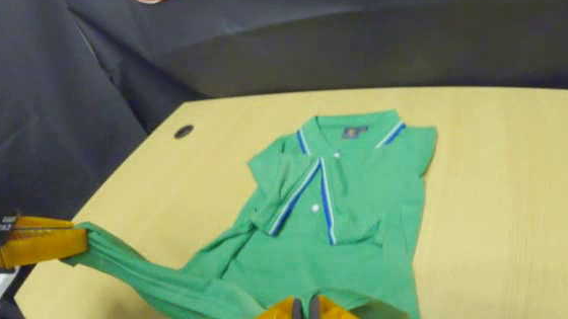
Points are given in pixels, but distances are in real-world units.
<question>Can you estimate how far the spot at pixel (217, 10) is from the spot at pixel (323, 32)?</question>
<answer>244 mm</answer>
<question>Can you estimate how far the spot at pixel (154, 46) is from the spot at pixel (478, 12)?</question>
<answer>761 mm</answer>
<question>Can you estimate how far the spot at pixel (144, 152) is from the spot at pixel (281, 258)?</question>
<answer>521 mm</answer>
